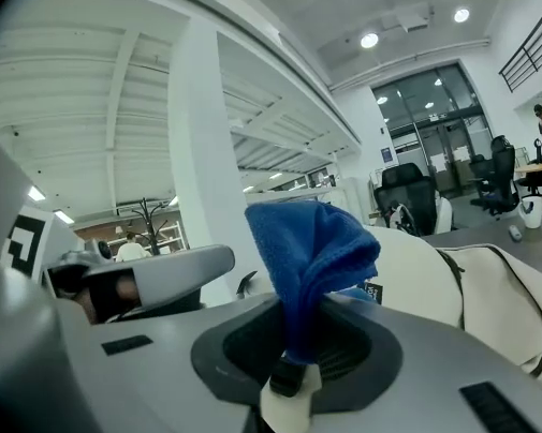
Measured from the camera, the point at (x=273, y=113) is 2.14 meters away.
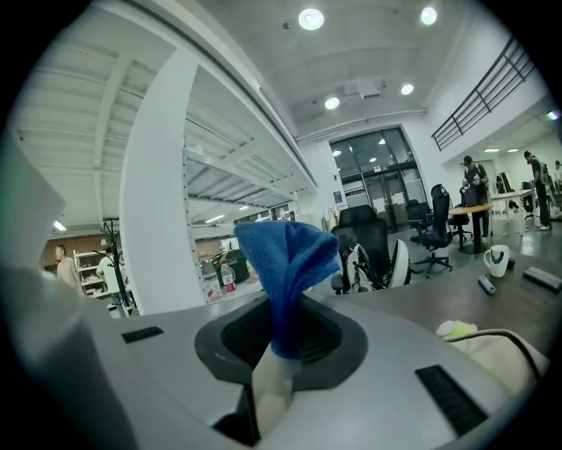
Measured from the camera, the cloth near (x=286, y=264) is 0.09 meters away.
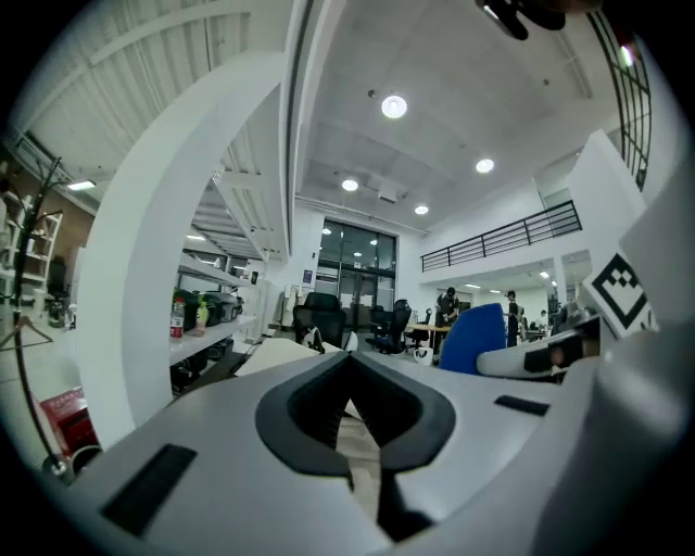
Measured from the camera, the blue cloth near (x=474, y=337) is 0.15 meters away.
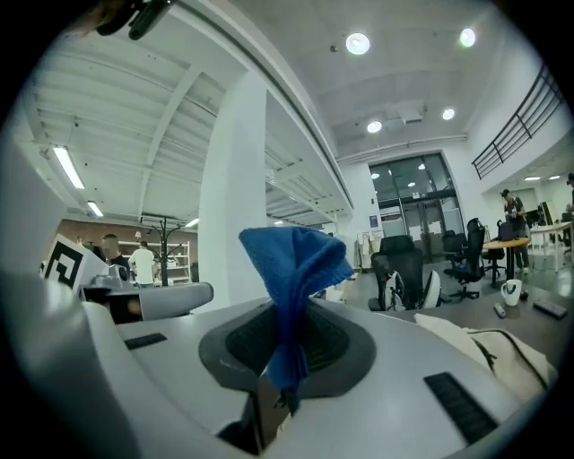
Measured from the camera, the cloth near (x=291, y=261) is 0.09 meters away.
